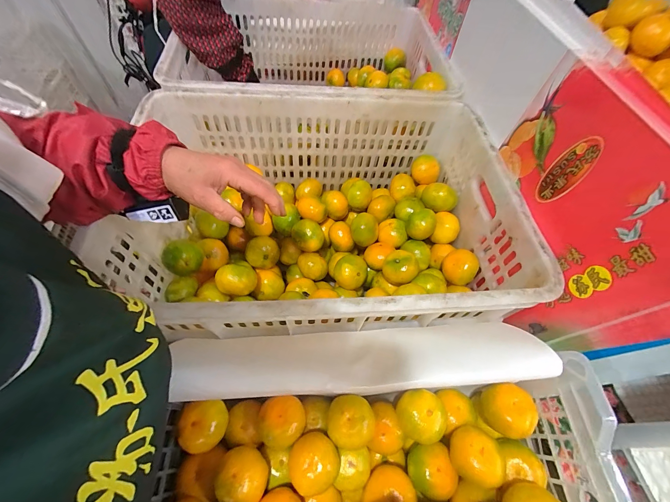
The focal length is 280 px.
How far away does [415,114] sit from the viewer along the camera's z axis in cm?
56.6

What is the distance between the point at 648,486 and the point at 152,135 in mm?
826

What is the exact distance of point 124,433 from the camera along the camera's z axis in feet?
0.668

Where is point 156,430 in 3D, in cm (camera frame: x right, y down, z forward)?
(-14.4, 14.5, 22.8)

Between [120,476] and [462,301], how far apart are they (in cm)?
33.7

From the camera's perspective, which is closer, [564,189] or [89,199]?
[89,199]

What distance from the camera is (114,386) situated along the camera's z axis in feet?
0.638

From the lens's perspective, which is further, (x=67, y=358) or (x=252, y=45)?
(x=252, y=45)

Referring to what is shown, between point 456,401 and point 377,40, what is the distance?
97.1 cm

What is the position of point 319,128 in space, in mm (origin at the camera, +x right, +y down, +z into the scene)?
(-31, -253, 583)

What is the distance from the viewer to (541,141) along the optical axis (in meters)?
0.401

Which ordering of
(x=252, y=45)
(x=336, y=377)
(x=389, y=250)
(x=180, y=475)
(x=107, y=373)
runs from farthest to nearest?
(x=252, y=45) > (x=389, y=250) > (x=180, y=475) > (x=336, y=377) > (x=107, y=373)

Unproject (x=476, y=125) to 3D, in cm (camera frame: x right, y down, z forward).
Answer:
(25.9, -23.1, 51.9)

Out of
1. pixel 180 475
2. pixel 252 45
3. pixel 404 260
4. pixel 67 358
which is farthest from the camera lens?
pixel 252 45

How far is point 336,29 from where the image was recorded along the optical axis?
2.753ft

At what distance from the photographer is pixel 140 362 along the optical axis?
216 millimetres

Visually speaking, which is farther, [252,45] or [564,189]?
[252,45]

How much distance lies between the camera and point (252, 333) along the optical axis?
1.342 ft

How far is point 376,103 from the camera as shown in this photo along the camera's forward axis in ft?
1.793

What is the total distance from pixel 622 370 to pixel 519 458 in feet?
0.571

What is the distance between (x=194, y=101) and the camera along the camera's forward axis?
1.675ft

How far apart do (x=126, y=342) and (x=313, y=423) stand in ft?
0.917

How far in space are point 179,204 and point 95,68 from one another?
2159 mm
